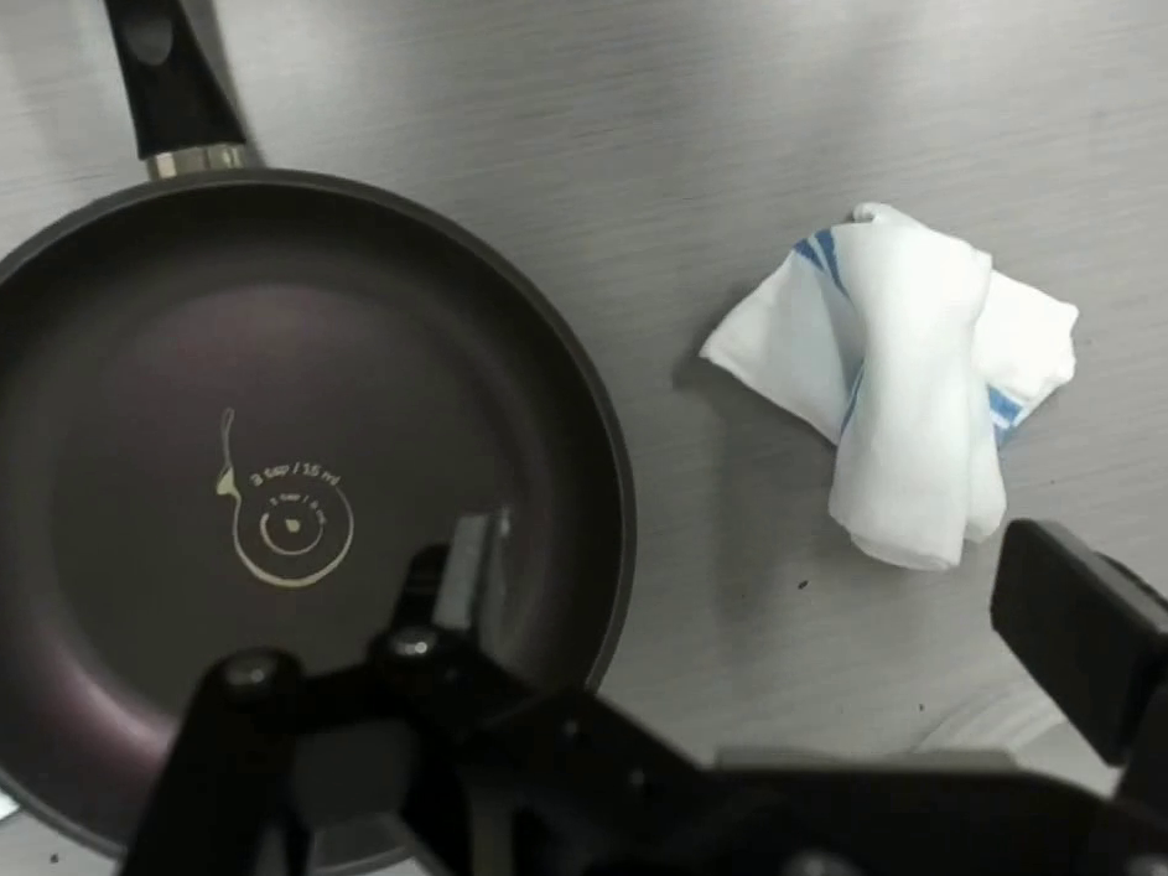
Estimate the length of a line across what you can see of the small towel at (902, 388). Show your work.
True span ≈ 13.8 cm
Endpoints: (748, 294), (998, 448)
Span in the image = sqrt((998 - 748)^2 + (448 - 294)^2) = 294 px
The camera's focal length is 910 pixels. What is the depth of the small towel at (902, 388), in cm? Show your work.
Distance from the camera = focal length * true span / span in the image = 910 * 13.8 / 294 = 42.7 cm
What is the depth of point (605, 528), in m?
0.42
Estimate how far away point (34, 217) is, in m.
0.42
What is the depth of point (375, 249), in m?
0.42
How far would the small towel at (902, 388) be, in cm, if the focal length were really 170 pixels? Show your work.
Distance from the camera = focal length * true span / span in the image = 170 * 13.8 / 294 = 8.0 cm
